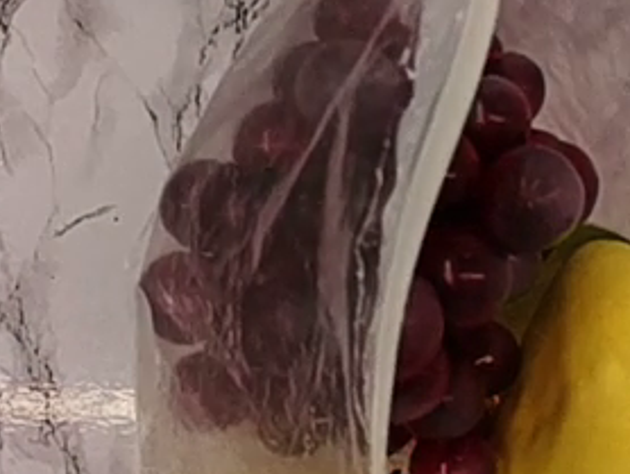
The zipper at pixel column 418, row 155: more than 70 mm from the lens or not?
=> Yes.
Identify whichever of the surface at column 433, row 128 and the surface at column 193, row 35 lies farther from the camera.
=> surface at column 193, row 35
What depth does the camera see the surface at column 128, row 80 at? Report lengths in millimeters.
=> 317
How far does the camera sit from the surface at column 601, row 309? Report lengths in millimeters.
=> 164
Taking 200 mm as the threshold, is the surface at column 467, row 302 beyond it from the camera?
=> No.
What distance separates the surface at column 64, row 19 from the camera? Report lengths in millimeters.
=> 318
